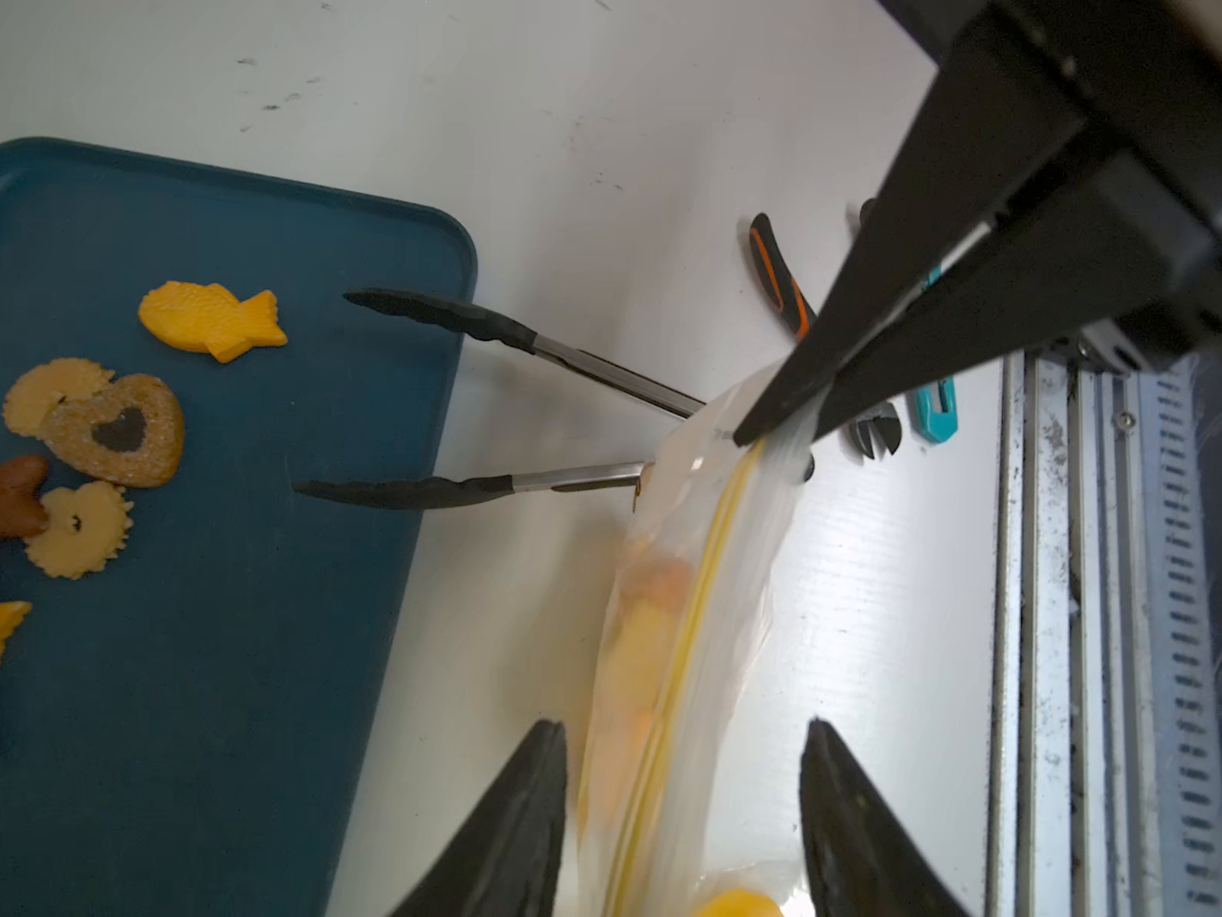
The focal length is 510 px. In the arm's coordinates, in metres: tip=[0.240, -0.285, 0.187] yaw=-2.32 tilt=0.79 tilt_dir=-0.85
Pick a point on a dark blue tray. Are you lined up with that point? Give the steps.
Dark blue tray: pixel (231, 635)
Spot straight below the gripper: (650, 677)
Gap right in the picture ≈ -0.194 m
Gap up in the picture ≈ 0.019 m
Picture right, in the arm's axes = (cos(yaw), sin(yaw)) = (cos(-2.32), sin(-2.32)) = (-0.681, -0.732)
Picture up, in the arm's axes = (-sin(yaw), cos(yaw)) = (0.732, -0.681)
Move = gap right × picture right + gap up × picture up = -0.194 × (-0.681, -0.732) + 0.019 × (0.732, -0.681) = (0.146, 0.129) m
New position = tip + move = (0.240, -0.285) + (0.146, 0.129) = (0.386, -0.156) m
Distance to move = √(0.146² + 0.129²) = 0.195 m
Lined up (within 0.02 m)? 0.195 ≥ 0.02, so no
